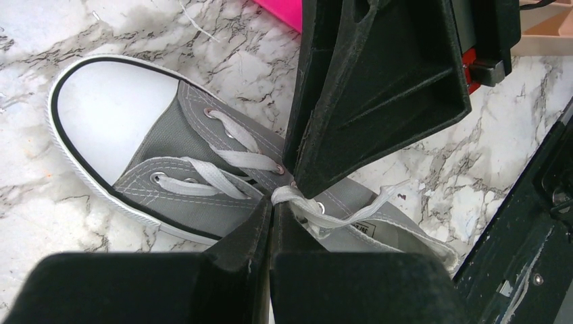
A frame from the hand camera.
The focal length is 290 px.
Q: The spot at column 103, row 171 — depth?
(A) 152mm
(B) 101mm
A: A
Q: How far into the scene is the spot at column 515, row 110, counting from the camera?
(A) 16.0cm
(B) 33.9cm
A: B
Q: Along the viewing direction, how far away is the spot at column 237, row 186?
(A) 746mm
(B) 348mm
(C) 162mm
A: C
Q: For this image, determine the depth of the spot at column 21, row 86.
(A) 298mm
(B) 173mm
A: B
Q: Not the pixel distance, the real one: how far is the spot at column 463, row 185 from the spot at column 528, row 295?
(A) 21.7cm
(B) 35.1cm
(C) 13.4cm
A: C
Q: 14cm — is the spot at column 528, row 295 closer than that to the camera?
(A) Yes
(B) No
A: B
